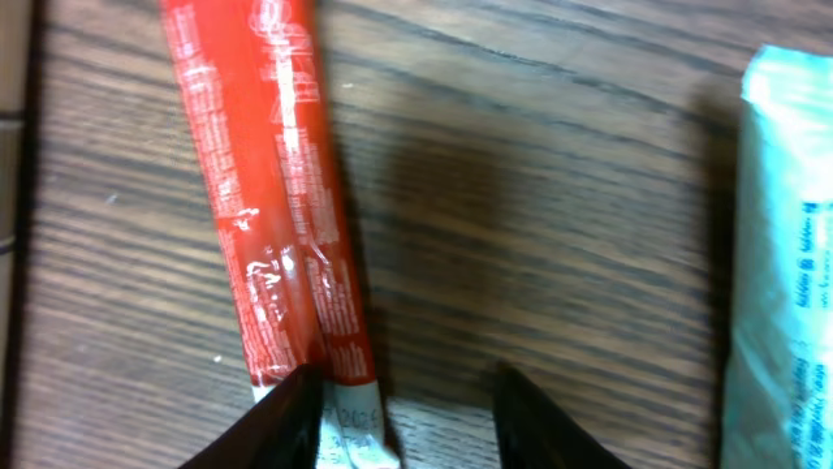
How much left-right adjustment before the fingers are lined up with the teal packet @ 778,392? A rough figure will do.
right 64 millimetres

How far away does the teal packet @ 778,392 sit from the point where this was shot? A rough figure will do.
around 73 millimetres

